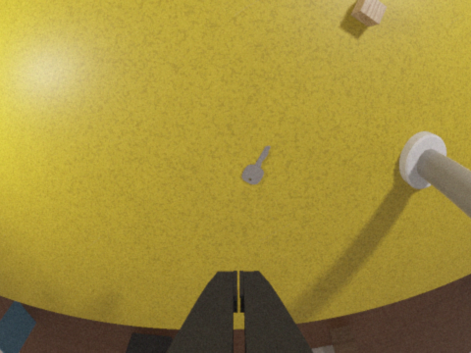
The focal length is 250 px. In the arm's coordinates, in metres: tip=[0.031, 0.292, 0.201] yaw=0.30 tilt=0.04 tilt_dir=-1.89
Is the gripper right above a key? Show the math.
Key: at (255, 169)
Spot straight below the gripper: (240, 149)
Gap right in the picture: about 0.020 m
Gap up in the picture: about -0.026 m
Picture right, in the arm's axes = (cos(yaw), sin(yaw)) = (cos(0.30), sin(0.30)) = (0.955, 0.296)
Picture up, in the arm's axes = (-sin(yaw), cos(yaw)) = (-0.296, 0.955)
Move = gap right * picture right + gap up * picture up = 0.020 * (0.955, 0.296) + (-0.026) * (-0.296, 0.955) = (0.027, -0.019) m
Target = tip + move = (0.031, 0.292) + (0.027, -0.019) = (0.058, 0.273) m
Distance to move = sqrt(0.027^2 + (-0.019)^2) = 0.033 m
Lined up (within 0.02 m)? 0.033 >= 0.02, so no
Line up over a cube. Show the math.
Cube: at (369, 12)
Spot straight below the gripper: (240, 149)
Gap right in the picture: about 0.156 m
Gap up in the picture: about 0.184 m
Picture right, in the arm's axes = (cos(yaw), sin(yaw)) = (cos(0.30), sin(0.30)) = (0.955, 0.296)
Picture up, in the arm's axes = (-sin(yaw), cos(yaw)) = (-0.296, 0.955)
Move = gap right * picture right + gap up * picture up = 0.156 * (0.955, 0.296) + 0.184 * (-0.296, 0.955) = (0.095, 0.222) m
Target = tip + move = (0.031, 0.292) + (0.095, 0.222) = (0.126, 0.514) m
Distance to move = sqrt(0.095^2 + 0.222^2) = 0.241 m
Lined up before the move (within 0.02 m)? 0.241 >= 0.02, so no
